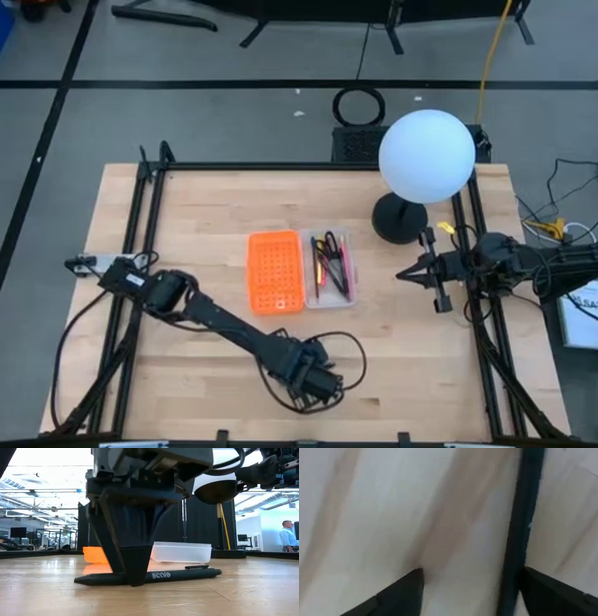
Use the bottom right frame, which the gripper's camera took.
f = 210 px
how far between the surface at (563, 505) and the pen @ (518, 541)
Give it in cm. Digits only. 2.0
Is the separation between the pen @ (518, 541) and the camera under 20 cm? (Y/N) Y
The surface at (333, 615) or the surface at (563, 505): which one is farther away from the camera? surface at (333, 615)
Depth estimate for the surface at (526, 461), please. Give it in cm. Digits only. 7.1
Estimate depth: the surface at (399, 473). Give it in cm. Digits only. 8.0
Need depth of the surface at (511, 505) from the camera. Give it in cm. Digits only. 7.5
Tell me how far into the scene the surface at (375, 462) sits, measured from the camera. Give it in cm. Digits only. 8.0
